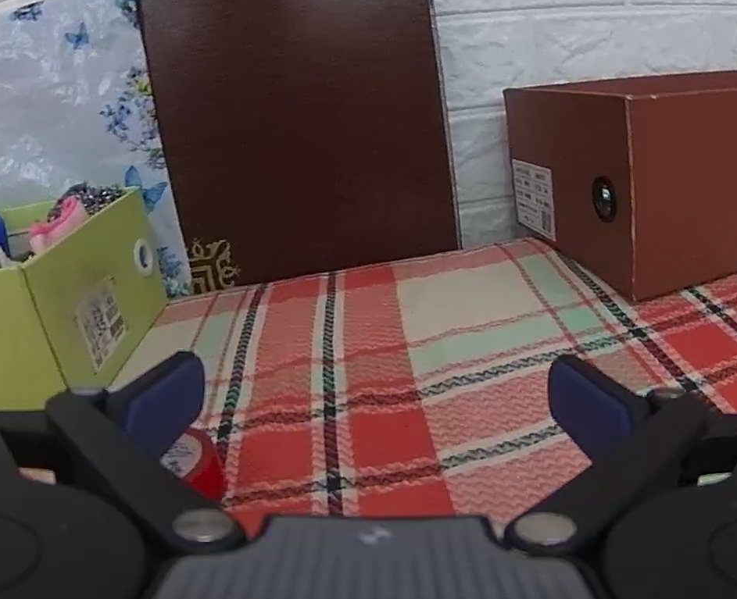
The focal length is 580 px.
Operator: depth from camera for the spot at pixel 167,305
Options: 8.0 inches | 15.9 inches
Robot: 15.9 inches
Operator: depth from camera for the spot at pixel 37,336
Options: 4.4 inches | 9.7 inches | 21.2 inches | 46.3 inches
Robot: 9.7 inches
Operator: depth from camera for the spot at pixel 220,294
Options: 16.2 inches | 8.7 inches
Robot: 16.2 inches
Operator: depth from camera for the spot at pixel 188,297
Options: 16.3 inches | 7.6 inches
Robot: 16.3 inches
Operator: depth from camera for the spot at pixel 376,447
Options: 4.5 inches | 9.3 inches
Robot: 9.3 inches
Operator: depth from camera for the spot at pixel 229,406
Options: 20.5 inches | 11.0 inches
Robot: 11.0 inches
